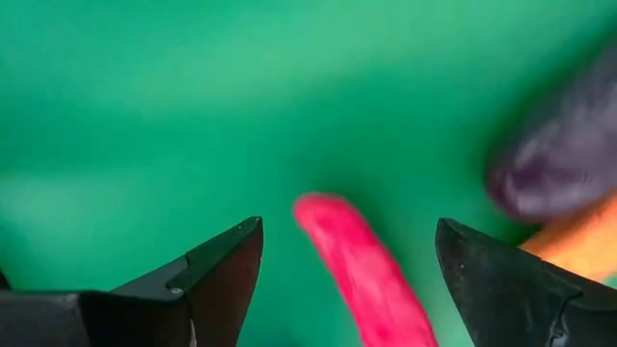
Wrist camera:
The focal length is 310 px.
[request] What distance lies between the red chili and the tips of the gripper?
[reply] Around 58 millimetres
